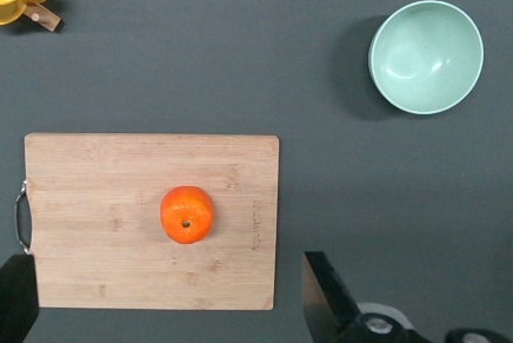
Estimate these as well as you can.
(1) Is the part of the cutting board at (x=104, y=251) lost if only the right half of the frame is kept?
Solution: Yes
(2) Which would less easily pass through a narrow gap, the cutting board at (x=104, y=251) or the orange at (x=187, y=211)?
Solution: The cutting board
